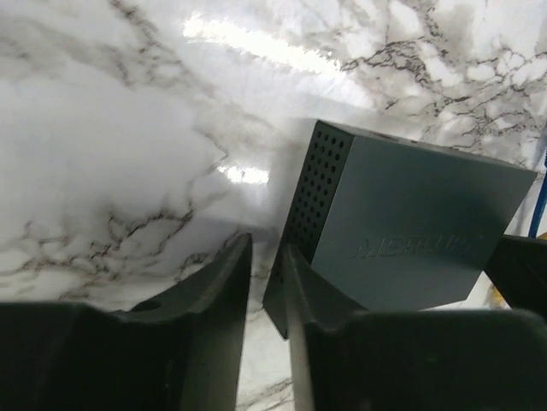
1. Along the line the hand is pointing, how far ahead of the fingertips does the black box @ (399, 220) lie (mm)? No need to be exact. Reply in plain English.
18 millimetres from the fingertips.
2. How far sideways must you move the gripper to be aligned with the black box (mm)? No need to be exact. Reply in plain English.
66 millimetres to the right, approximately.
